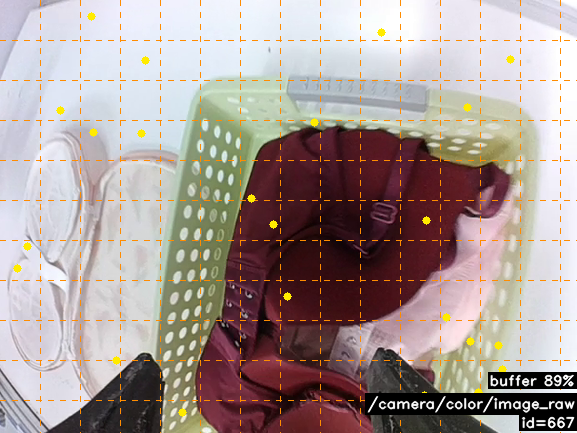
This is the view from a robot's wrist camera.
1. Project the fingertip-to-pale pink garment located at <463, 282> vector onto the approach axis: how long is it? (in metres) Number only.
0.067
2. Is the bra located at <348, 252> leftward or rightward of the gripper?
right
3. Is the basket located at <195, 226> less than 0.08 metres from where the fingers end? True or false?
false
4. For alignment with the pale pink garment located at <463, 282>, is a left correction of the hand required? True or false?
false
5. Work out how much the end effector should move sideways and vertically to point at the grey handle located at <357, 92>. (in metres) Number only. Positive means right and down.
+0.049, -0.070
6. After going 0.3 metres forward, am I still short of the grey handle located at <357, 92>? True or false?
false
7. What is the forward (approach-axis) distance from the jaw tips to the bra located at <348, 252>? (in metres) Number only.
0.094
